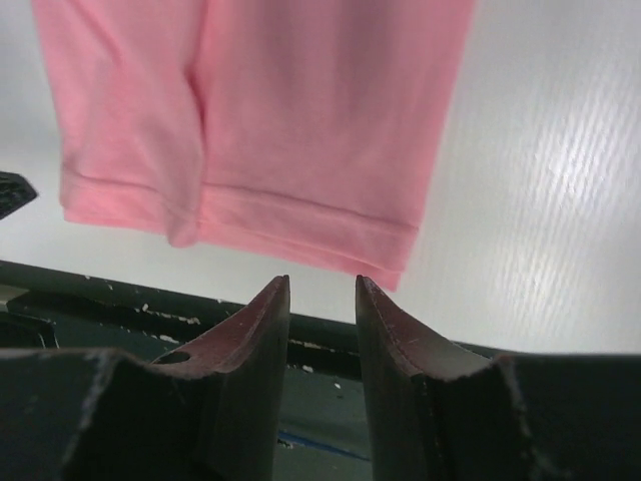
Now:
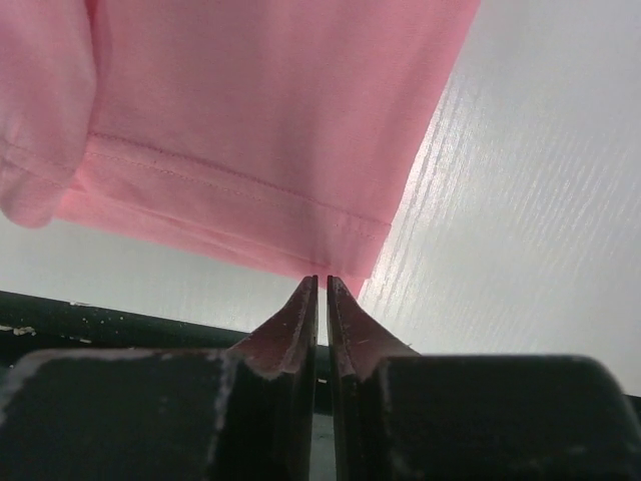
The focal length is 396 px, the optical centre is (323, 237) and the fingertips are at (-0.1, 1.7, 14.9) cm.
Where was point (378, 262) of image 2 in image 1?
[411, 258]
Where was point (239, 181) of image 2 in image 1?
[303, 205]
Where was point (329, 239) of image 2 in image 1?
[369, 242]
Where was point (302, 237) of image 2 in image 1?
[350, 242]
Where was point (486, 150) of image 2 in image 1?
[501, 150]
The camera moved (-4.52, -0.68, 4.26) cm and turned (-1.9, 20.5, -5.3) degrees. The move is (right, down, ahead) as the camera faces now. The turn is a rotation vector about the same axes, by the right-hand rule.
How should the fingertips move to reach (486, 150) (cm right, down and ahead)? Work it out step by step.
Same point in image 1: (501, 150)
Lens distortion: small
Without the rotation = (501, 150) rotated by (1.9, -20.5, 5.3) degrees = (356, 154)
Shift in x = 356 - 486 = -130 px
Pixels from centre = 356 - 323 = 33 px
Depth = (focal length * move right - pixels from centre * move ahead) / shift = (396 * (-4.52) - 33 * 4.26) / (-130) = (-1789.92 - 140.58) / (-130) = -1930.5 / (-130) = 14.8 cm
Right of the camera = (x - centre x) * depth / focal length = (486 - 323) * 14.8 / 396 = 6.1 cm
Down from the camera = (y - centre y) * depth / focal length = (150 - 237) * 14.8 / 396 = -3.3 cm
Offset = (right, down, depth) - fingertips = (6.1, -3.3, 14.8) - (-0.1, 1.7, 14.9) = (6.2, -5.0, -0.1) cm
If I closed now, would that point be between the fingertips? no
